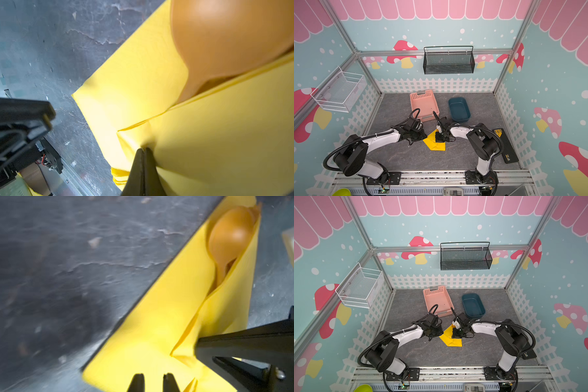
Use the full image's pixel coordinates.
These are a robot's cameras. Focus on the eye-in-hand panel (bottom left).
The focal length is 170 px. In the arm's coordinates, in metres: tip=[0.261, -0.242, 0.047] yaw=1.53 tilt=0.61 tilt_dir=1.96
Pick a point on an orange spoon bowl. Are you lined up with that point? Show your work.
Orange spoon bowl: at (230, 234)
Spot straight below the gripper: (123, 350)
Gap right in the picture ≈ 0.092 m
Gap up in the picture ≈ 0.078 m
Picture right, in the arm's axes = (cos(yaw), sin(yaw)) = (cos(1.53), sin(1.53)) = (0.041, 0.999)
Picture up, in the arm's axes = (-sin(yaw), cos(yaw)) = (-0.999, 0.041)
Move = gap right · picture right + gap up · picture up = 0.092 · (0.041, 0.999) + 0.078 · (-0.999, 0.041) = (-0.074, 0.095) m
Target = tip + move = (0.261, -0.242) + (-0.074, 0.095) = (0.187, -0.147) m
Distance to move = √((-0.074)² + 0.095²) = 0.120 m
Lined up (within 0.02 m)? 0.120 ≥ 0.02, so no
